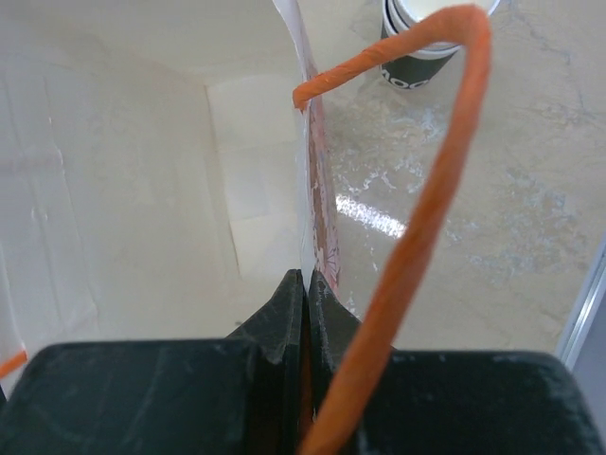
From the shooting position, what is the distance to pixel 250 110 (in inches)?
13.70

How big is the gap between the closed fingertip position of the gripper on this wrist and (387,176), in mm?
286

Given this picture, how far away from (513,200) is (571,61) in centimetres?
16.8

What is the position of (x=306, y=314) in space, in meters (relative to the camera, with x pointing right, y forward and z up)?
(-0.001, 0.105, -0.023)

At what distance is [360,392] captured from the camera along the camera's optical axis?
32 millimetres

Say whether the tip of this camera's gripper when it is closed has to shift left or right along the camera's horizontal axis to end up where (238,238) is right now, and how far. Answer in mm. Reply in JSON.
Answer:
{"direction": "left", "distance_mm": 66}

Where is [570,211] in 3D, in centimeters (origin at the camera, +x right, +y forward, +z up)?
(28.2, 40.0, 2.3)

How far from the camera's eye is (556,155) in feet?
1.321

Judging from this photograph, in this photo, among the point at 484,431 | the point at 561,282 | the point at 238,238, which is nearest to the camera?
the point at 484,431

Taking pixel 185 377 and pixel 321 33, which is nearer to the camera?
pixel 185 377

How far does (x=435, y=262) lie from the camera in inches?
15.90

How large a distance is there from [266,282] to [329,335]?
0.914 ft

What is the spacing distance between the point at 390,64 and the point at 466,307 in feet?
0.865

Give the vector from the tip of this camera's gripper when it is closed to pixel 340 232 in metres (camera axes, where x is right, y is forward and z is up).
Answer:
(0.034, 0.260, 0.018)

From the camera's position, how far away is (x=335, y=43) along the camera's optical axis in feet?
1.372

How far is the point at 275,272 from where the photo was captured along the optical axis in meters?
0.356

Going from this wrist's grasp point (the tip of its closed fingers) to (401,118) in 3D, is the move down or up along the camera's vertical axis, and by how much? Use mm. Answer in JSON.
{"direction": "up", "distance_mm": 145}

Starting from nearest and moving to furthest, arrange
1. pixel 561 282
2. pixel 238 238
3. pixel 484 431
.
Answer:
pixel 484 431, pixel 238 238, pixel 561 282

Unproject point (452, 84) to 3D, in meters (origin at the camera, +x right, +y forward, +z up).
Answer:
(0.157, 0.411, 0.165)

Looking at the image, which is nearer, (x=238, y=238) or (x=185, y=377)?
(x=185, y=377)

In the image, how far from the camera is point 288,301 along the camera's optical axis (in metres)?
0.105

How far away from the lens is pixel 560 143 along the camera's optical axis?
0.403 metres

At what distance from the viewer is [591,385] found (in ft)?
1.275

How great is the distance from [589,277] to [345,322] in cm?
42.5

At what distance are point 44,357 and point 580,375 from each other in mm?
498

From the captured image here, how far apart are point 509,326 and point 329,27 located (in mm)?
385

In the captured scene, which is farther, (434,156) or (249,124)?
(434,156)
